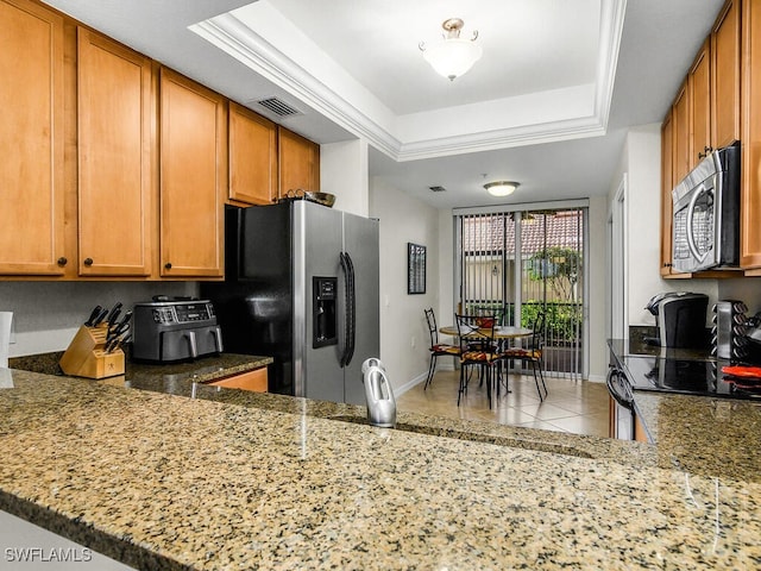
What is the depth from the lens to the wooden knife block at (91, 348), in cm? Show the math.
Edge pixels: (59, 360), (125, 360)
Physical size parallel to the image plane ≈ 27.5 cm
Size in the image = 125 - 59 = 66 px
Focal length ≈ 450 px
Depth = focal length × physical size / size in the image = 450 × 27.5 / 66 = 187.5 cm
